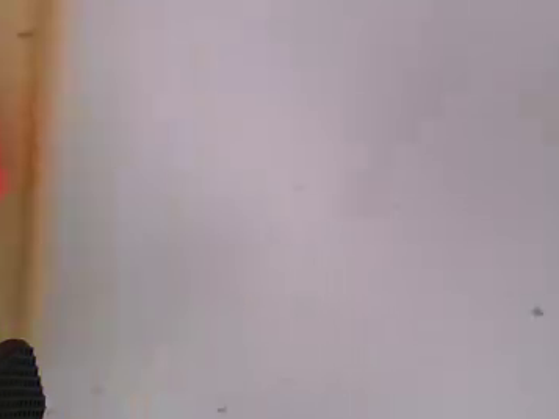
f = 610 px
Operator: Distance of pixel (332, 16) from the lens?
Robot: Maybe 20.9 centimetres.
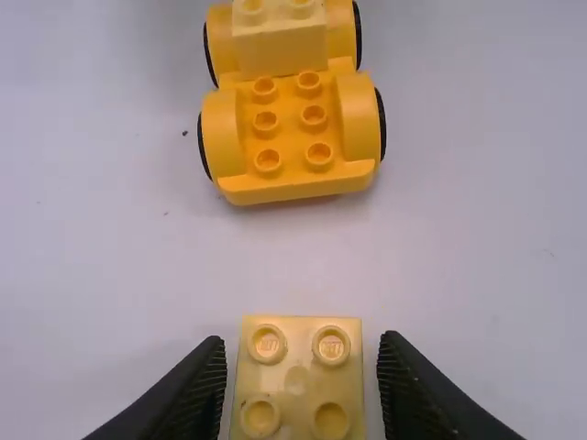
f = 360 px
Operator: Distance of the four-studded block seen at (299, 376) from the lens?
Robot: Maybe 8.5 centimetres.
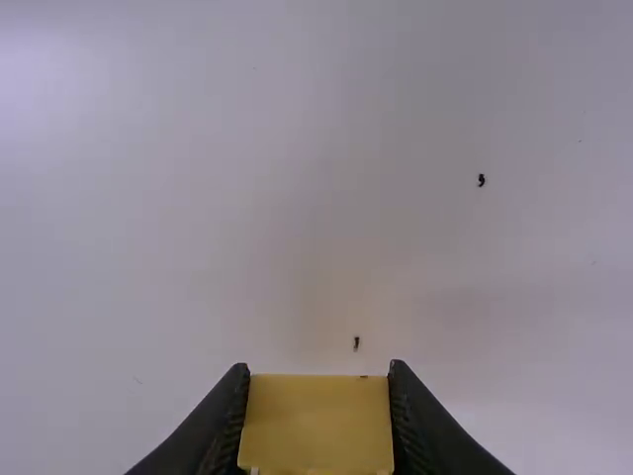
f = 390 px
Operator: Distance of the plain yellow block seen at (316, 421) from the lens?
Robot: Maybe 8.0 centimetres.
